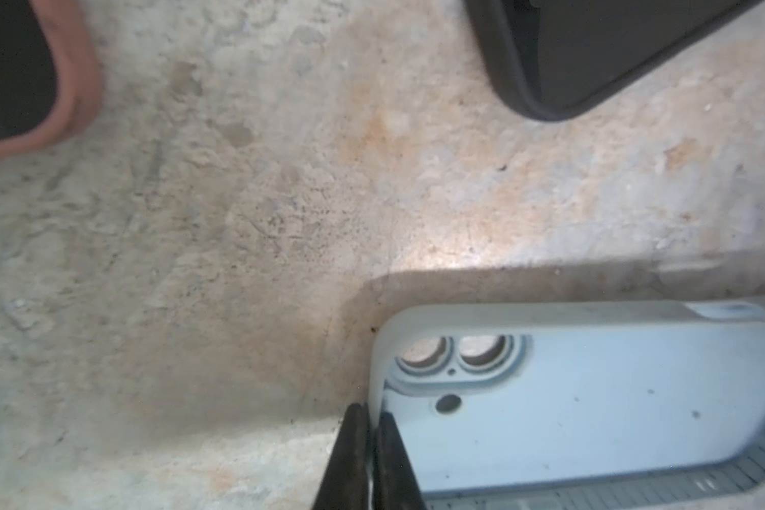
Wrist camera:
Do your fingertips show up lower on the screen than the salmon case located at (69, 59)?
Yes.
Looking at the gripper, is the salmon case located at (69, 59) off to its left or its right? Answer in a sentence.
To bring the tool in line with the salmon case located at (69, 59), nudge it left.
